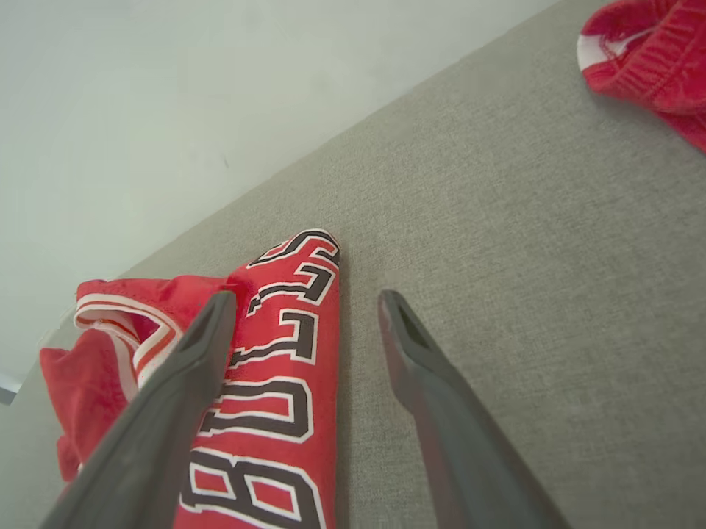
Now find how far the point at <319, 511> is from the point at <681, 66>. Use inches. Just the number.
8.3

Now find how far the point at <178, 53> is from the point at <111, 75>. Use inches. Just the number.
3.9

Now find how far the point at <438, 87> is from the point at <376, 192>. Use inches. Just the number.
3.9

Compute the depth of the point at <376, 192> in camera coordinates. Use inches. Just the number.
9.7

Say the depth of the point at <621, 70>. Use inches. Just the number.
6.4

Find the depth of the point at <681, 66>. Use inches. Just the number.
5.7

